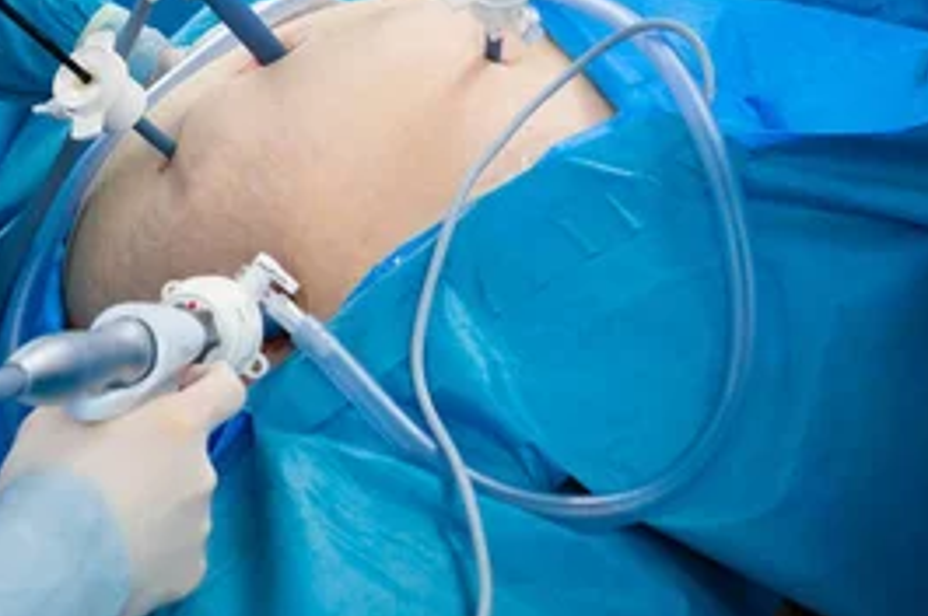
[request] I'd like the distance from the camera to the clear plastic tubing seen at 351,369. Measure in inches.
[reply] Roughly 45.9 in
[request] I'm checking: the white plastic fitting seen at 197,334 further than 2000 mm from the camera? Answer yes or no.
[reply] No
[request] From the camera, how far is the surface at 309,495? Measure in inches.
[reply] Roughly 45.6 in
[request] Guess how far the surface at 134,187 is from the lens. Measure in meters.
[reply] Roughly 1.360 m
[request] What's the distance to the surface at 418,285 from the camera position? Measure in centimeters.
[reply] Roughly 118.4 cm
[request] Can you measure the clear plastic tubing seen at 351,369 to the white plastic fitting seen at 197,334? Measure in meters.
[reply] Roughly 0.081 m
